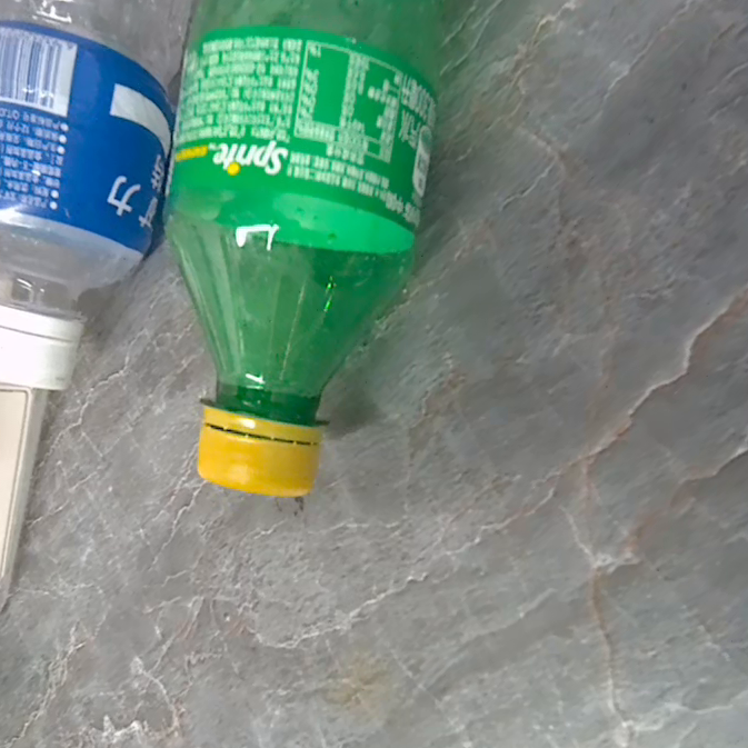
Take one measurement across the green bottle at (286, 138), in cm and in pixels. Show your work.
Physical size ≈ 5.6 cm
Opposite edges: (178, 124), (429, 157)
Size in pixels = √((429 - 178)² + (157 - 124)²) = 253 px
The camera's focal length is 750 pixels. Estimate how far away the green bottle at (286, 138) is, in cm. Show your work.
Distance from the camera = focal length × physical size / size in pixels = 750 × 5.6 / 253 = 16.6 cm
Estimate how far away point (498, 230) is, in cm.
19.0
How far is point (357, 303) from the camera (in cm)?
17.4
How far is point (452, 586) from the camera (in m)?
0.195
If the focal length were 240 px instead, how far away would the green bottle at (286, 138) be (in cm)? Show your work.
Distance from the camera = focal length × physical size / size in pixels = 240 × 5.6 / 253 = 5.3 cm
